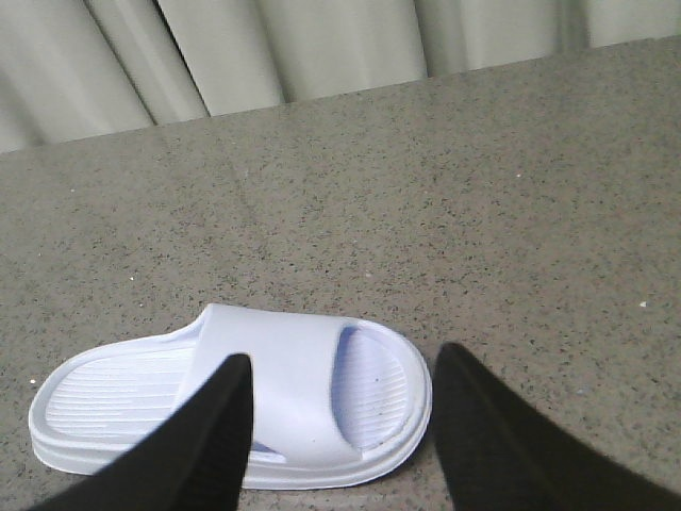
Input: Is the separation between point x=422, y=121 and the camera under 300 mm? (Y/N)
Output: N
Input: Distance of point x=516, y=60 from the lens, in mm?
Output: 552 mm, roughly.
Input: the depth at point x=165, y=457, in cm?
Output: Close to 7.4 cm.
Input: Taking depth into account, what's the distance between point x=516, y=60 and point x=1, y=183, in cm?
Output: About 60.8 cm.
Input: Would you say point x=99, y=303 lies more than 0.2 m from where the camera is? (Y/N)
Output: Y
